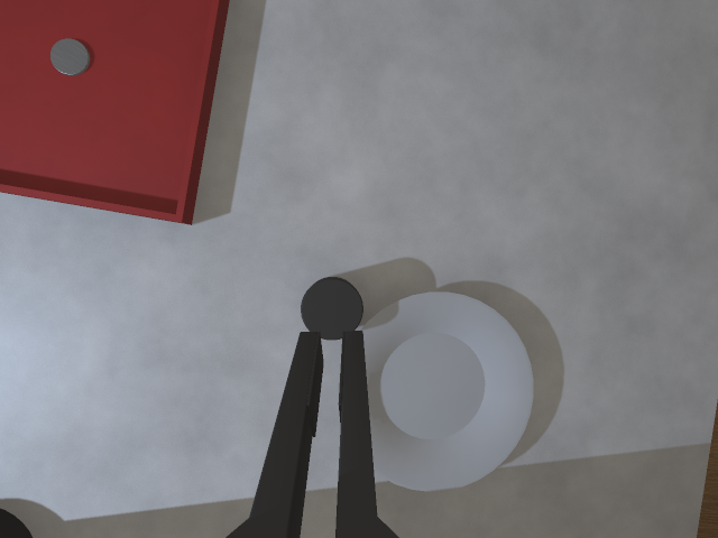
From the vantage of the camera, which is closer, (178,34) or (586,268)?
(178,34)

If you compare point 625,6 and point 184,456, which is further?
point 625,6

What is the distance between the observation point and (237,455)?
0.244 meters

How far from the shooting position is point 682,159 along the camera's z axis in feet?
0.889

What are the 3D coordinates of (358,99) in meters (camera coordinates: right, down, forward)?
(0.000, -0.134, 0.248)

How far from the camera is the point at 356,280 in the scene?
0.820 feet

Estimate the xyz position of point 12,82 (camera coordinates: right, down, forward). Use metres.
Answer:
(-0.249, -0.134, 0.226)

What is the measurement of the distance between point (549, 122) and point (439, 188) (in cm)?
10.9

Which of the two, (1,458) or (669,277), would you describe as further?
(669,277)

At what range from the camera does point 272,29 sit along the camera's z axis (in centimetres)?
24.3

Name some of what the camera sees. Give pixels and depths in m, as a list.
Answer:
- plate [443, 390]: 0.253 m
- tray [109, 104]: 0.231 m
- cylinder [331, 307]: 0.219 m
- coin [70, 57]: 0.227 m

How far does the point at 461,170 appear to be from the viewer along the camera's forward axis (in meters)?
0.256

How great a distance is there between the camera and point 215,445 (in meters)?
0.243

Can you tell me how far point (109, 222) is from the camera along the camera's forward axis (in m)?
0.235

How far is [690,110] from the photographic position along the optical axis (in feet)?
0.889

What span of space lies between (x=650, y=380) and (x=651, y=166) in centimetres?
18.4

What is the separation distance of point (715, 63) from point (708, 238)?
5.96 inches

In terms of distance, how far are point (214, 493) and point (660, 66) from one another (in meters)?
0.507
